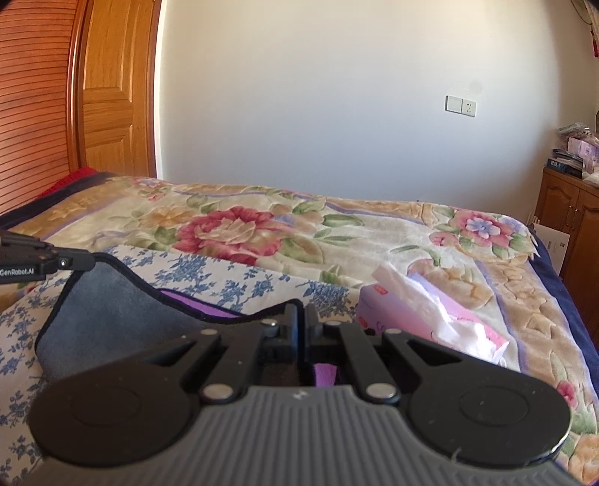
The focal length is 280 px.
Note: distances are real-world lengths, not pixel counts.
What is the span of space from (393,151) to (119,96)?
164.9cm

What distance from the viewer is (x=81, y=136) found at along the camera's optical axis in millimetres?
697

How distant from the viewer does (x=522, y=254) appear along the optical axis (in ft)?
1.688

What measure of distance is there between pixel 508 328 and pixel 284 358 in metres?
0.394

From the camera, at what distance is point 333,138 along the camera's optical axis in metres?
1.388

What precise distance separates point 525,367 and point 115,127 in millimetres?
1976

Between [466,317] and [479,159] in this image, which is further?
[479,159]

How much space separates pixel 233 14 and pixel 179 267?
162.4 cm

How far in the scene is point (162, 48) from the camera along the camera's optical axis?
1378mm

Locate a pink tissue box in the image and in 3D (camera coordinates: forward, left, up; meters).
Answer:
(423,318), at (0.213, -0.103, -0.061)

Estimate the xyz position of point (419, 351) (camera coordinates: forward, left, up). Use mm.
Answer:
(75, -36, -32)

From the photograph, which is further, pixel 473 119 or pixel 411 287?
pixel 473 119

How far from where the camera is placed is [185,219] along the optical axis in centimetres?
65.3

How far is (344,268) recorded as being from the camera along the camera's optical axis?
0.468 meters

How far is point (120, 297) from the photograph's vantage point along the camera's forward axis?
0.194 m

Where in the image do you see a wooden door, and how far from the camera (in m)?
[112,94], 1.189 m

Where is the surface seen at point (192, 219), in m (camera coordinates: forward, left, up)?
(0.649, 0.270, 0.064)

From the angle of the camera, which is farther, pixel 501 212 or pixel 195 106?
pixel 195 106

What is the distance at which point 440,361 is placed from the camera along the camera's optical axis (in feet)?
0.224
